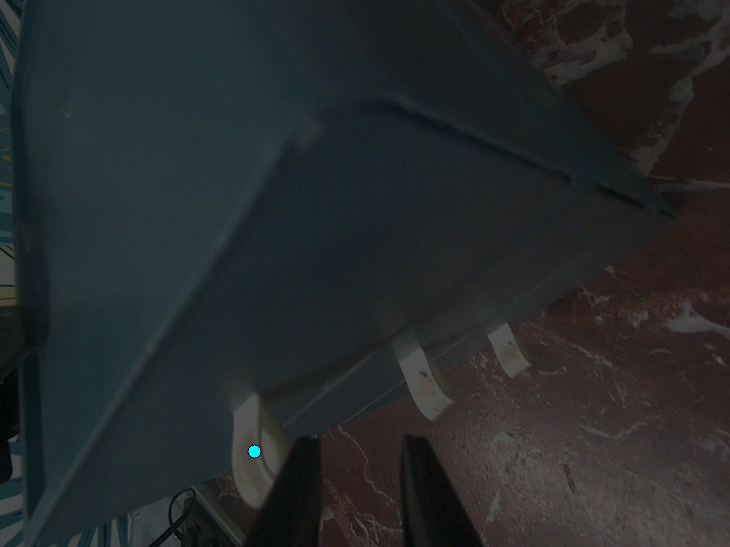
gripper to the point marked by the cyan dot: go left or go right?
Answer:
Left
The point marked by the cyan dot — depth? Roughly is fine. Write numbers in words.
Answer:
Ten centimetres
